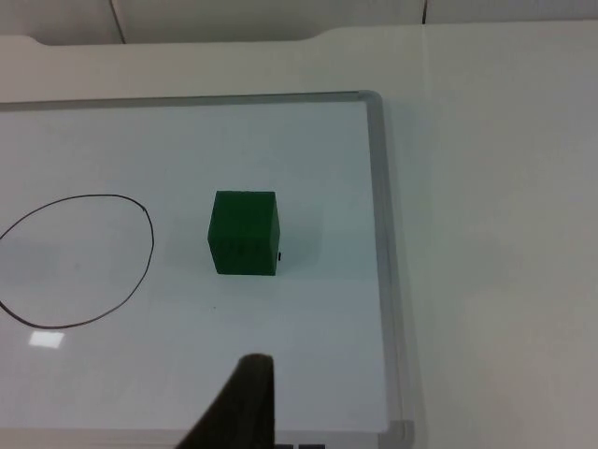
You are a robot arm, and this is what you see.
Input: From this vantage point, how far off is the green cube at [244, 232]?
Output: 43.2 centimeters
Input: Looking at this photo, would you say the surface at [405, 27] is nearer to the camera than the circle at [149, 246]? Yes or no?
Output: No
Input: Say which is more distant from the camera: the surface at [139, 127] or the surface at [393, 341].
Output: The surface at [139, 127]
Input: Identify the one closer to the camera: the surface at [420, 163] or the surface at [466, 351].
Output: The surface at [466, 351]
Input: how far is it the circle at [149, 246] to the green cube at [244, 232]
Output: 10.9 centimeters
Input: From the viewpoint of this shot, is the surface at [259, 204] under 73 centimeters away? Yes or no?
Output: Yes
Input: what is distance of the surface at [523, 207] to the camera
Output: 49.9 centimeters
